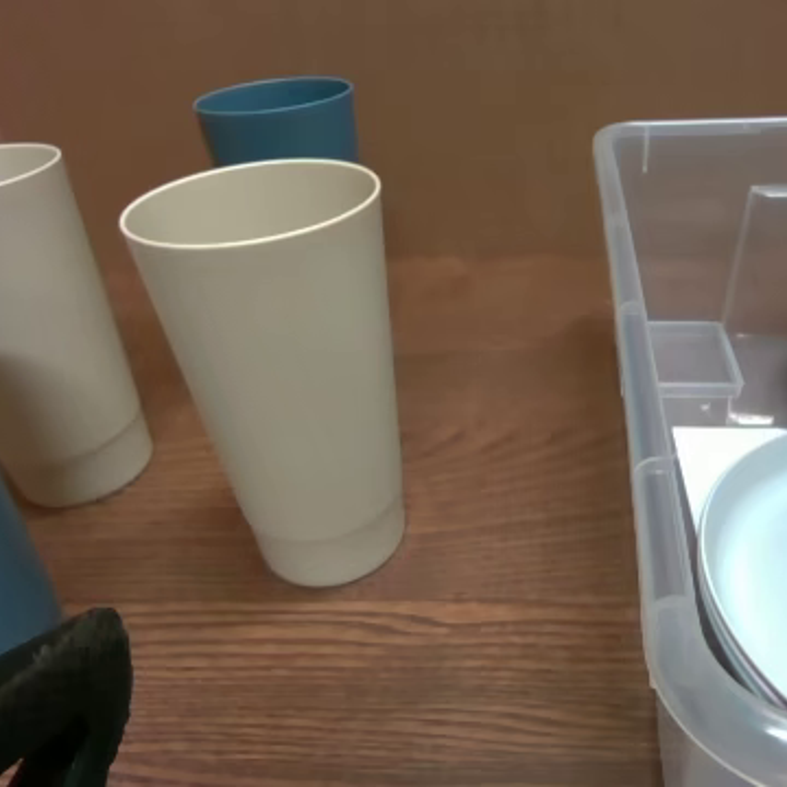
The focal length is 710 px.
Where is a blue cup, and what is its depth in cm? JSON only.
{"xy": [278, 119], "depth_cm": 36.8}
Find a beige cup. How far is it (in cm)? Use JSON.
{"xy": [302, 425], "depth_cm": 25.8}
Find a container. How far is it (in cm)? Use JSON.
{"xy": [746, 200], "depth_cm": 42.3}
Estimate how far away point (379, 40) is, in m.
0.520
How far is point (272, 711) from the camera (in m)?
0.266
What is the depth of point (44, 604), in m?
0.275
